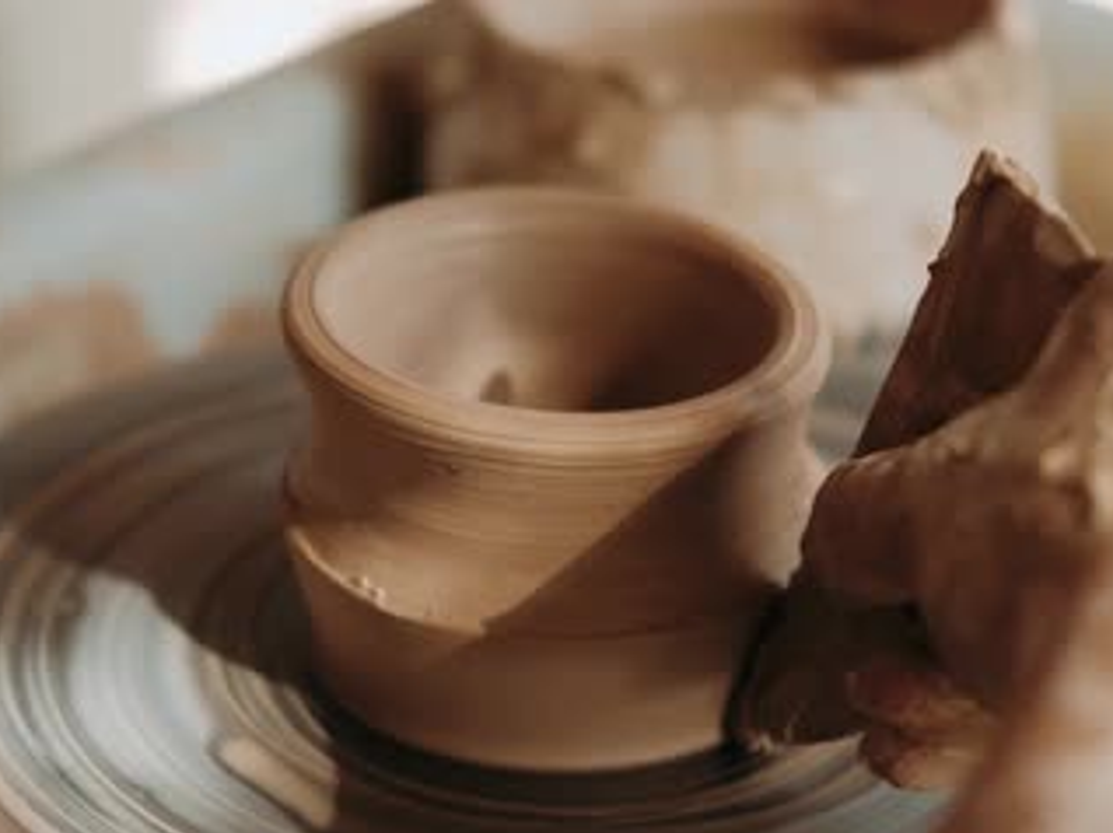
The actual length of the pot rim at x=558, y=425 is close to 92 mm.
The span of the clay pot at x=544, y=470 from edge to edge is 100 mm.
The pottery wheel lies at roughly 562 mm from the camera.
